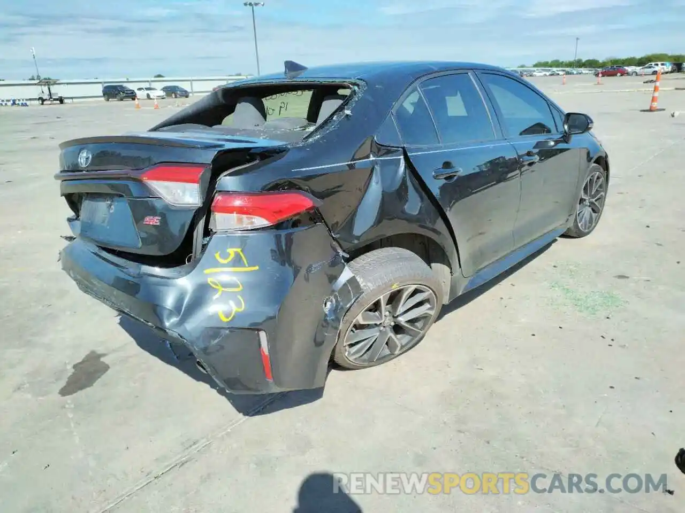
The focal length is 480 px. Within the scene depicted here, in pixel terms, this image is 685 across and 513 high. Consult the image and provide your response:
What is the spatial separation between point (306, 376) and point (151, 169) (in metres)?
1.13

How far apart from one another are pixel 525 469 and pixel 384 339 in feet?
3.13

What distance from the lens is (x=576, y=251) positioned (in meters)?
4.39

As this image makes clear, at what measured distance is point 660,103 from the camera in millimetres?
18062

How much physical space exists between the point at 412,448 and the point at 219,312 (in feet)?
3.51

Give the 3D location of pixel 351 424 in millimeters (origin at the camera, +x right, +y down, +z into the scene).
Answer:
(43, 821, 2355)

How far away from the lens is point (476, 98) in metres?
3.15

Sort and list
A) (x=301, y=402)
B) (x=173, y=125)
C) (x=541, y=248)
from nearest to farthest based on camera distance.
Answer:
(x=301, y=402), (x=173, y=125), (x=541, y=248)

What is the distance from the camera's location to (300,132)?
255 cm

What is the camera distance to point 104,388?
2689 mm

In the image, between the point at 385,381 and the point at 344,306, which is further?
the point at 385,381

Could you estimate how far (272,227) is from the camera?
197 centimetres

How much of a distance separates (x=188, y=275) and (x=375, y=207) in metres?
0.94

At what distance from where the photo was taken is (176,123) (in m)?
3.40

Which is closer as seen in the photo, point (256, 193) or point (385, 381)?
point (256, 193)

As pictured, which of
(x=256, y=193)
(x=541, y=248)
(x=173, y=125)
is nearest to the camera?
(x=256, y=193)

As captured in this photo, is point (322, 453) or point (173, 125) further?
point (173, 125)

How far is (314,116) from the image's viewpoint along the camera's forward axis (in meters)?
3.06

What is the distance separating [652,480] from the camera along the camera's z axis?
1977 millimetres

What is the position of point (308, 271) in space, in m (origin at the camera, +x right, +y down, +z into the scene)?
(-0.14, 0.06, 2.06)

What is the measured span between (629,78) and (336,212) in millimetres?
56905

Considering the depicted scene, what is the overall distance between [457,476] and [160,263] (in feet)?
5.23

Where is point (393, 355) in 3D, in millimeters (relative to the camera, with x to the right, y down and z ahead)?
(296, 578, 2826)
